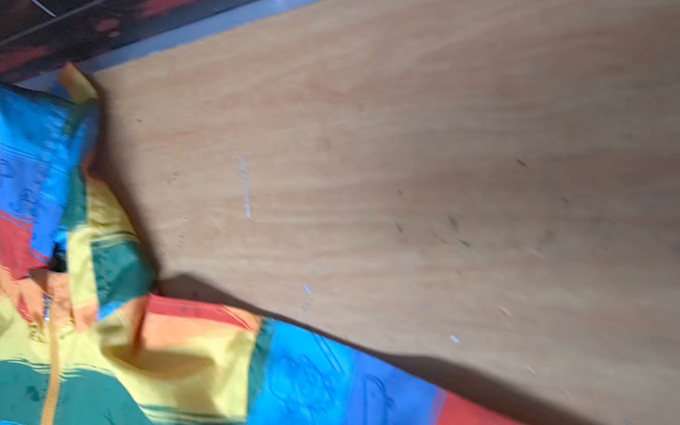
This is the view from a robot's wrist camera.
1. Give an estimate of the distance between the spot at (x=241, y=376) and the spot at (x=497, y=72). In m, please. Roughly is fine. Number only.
0.24
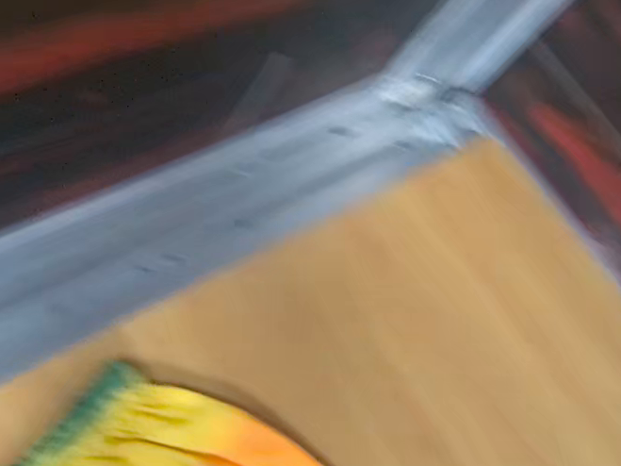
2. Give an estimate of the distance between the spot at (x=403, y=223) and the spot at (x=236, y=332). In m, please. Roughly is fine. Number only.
0.15
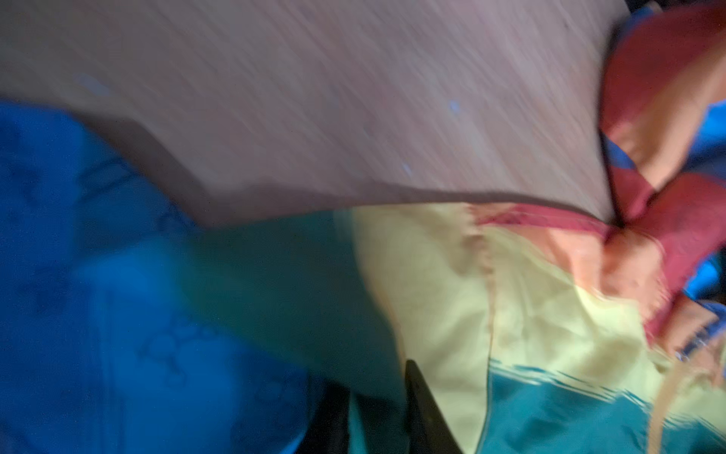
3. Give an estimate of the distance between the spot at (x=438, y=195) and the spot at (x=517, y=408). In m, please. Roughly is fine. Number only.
0.11
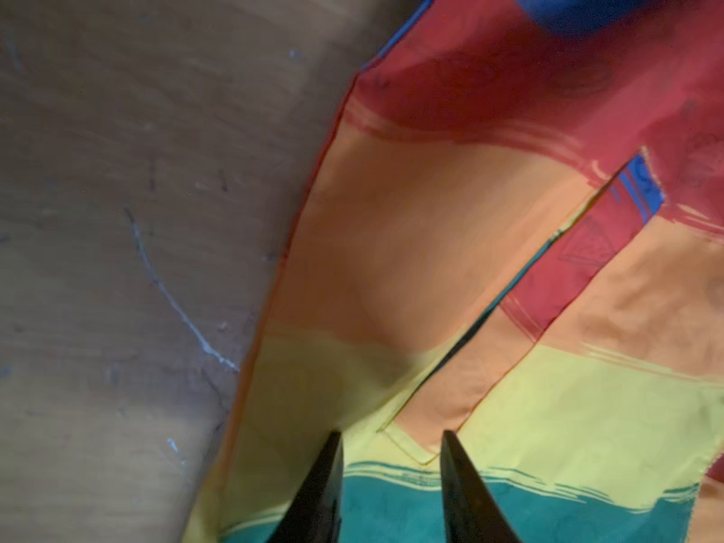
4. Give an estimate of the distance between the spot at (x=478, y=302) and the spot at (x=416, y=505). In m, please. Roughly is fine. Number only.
0.08
